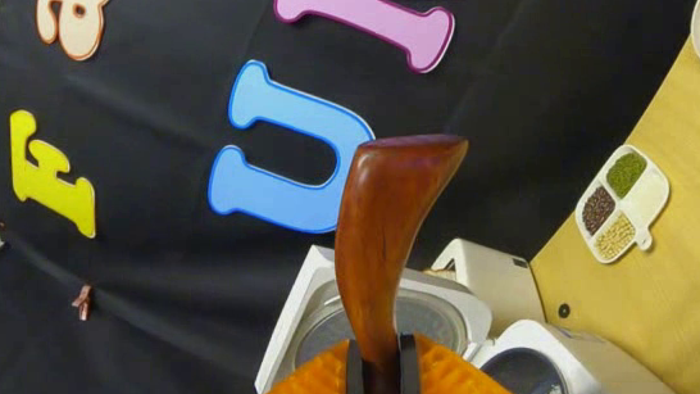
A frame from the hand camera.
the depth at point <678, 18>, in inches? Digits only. 19.4
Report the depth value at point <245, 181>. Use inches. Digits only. 31.3
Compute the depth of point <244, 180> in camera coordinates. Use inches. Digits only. 31.3
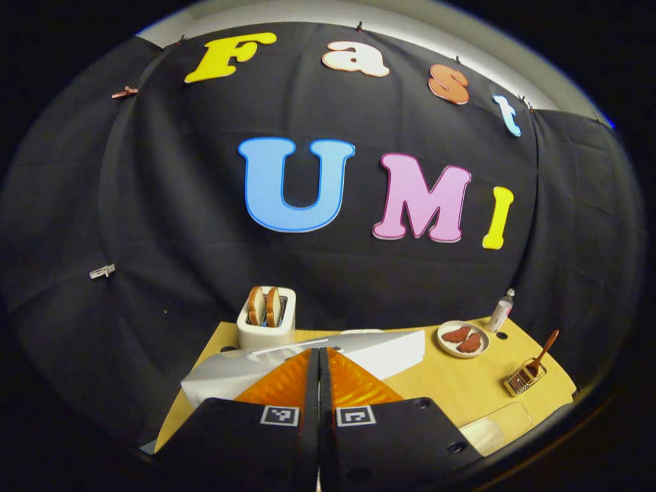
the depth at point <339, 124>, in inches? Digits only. 21.5
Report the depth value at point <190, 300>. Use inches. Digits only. 24.4
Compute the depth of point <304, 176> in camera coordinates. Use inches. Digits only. 22.7
